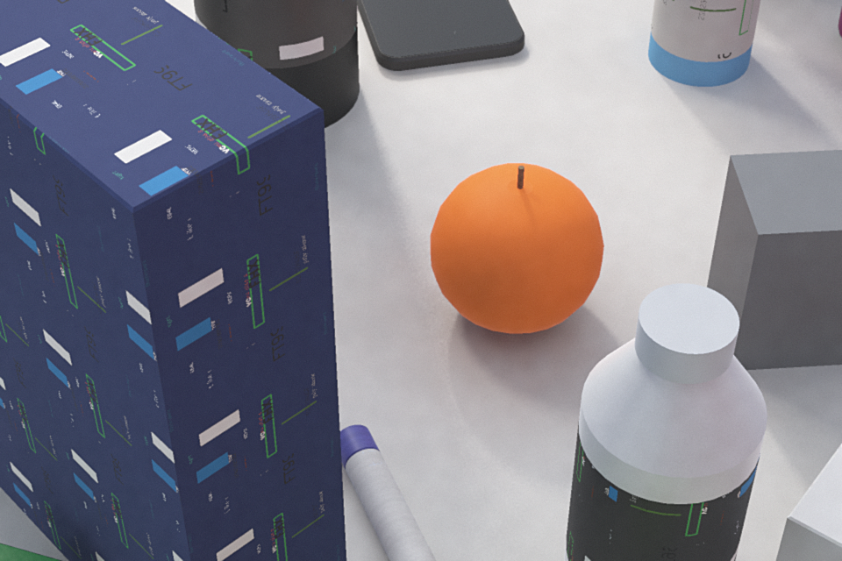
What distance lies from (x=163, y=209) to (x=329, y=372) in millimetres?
101

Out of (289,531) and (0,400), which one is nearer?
(289,531)

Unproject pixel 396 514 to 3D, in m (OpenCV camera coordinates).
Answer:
(-0.009, 0.084, 0.557)

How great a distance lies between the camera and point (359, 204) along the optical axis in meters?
0.702

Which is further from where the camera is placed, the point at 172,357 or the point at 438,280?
the point at 438,280

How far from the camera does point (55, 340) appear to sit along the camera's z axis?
44.8 centimetres

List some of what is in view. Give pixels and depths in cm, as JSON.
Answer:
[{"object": "bottle", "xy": [667, 437], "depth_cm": 47.1}]

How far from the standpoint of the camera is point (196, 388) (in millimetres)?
411

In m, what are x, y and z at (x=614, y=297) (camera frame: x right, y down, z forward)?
(0.082, 0.007, 0.659)

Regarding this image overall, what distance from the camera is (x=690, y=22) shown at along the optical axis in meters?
0.743

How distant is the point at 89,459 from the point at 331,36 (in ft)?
0.955

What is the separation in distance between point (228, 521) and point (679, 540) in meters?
0.144

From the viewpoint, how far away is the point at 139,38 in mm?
409

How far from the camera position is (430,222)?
2.275ft

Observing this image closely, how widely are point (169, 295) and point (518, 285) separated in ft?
0.783

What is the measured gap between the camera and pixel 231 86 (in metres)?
0.394

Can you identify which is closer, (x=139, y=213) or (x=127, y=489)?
(x=139, y=213)

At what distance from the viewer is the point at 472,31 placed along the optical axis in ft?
2.579
